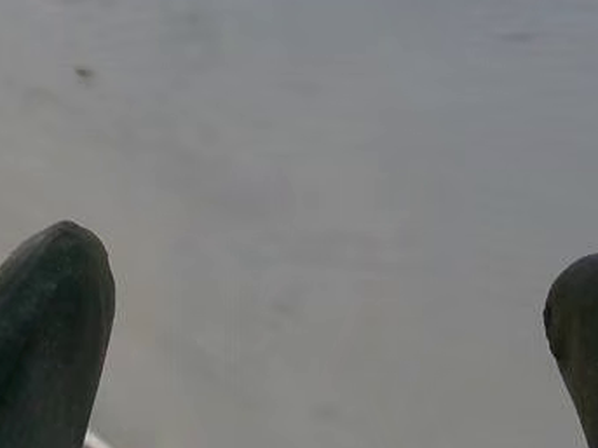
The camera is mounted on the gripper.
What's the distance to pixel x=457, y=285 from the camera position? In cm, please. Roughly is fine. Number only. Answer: 34
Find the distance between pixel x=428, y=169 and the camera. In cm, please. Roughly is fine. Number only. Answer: 31
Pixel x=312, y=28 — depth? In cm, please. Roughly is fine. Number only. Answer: 31
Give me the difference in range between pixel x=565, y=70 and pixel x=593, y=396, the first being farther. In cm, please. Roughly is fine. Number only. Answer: 16
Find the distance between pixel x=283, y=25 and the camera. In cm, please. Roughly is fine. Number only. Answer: 32
